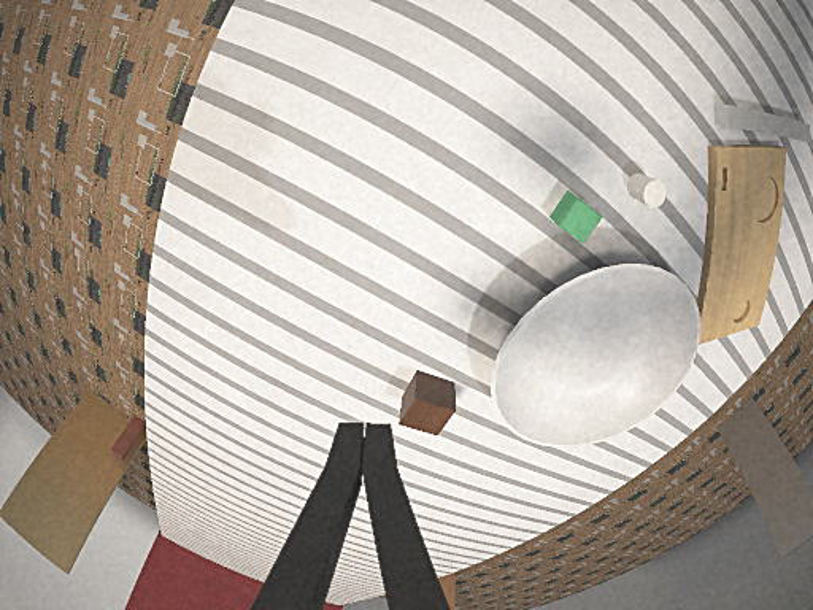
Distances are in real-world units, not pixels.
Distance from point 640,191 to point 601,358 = 129 mm
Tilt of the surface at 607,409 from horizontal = 41 deg
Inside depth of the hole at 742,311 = 5 mm
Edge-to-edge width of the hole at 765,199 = 36 mm
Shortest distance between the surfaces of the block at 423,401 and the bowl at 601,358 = 26 mm
